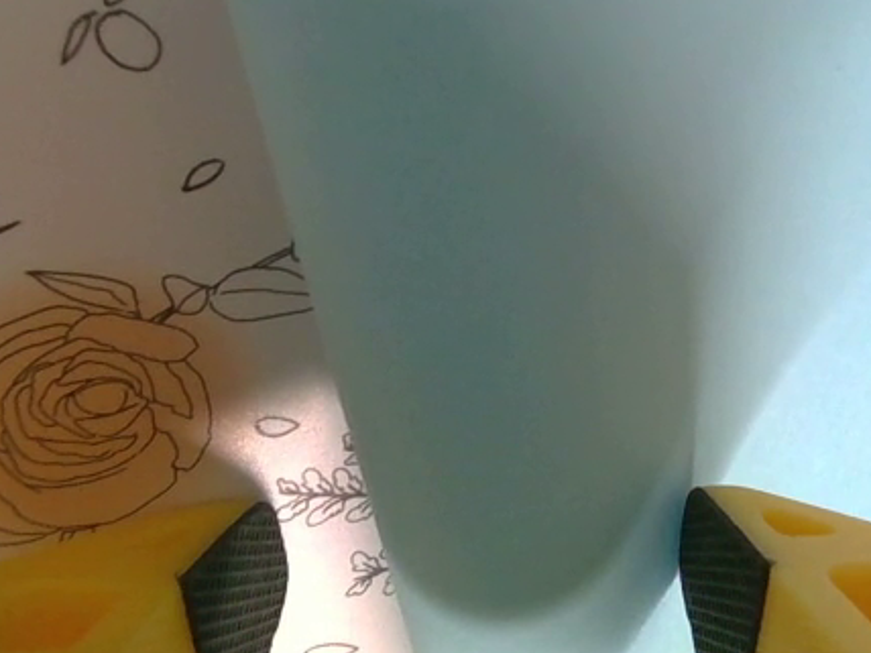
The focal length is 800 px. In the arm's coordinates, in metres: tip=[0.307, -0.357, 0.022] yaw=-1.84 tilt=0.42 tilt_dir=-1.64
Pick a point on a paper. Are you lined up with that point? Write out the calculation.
Paper: pixel (619, 151)
Going straight down, the gripper lands at: (462, 502)
Error right in the picture ≈ 0.019 m
Error up in the picture ≈ 0.043 m
Picture right, in the arm's axes = (cos(yaw), sin(yaw)) = (cos(-1.84), sin(-1.84)) = (-0.266, -0.964)
Picture up, in the arm's axes = (-sin(yaw), cos(yaw)) = (0.964, -0.266)
Move = error right × picture right + error up × picture up = 0.019 × (-0.266, -0.964) + 0.043 × (0.964, -0.266) = (0.036, -0.030) m
New position = tip + move = (0.307, -0.357) + (0.036, -0.030) = (0.343, -0.387) m
Length of the move = √(0.036² + (-0.030)²) = 0.047 m
Lined up (within 0.02 m)? 0.047 ≥ 0.02, so no
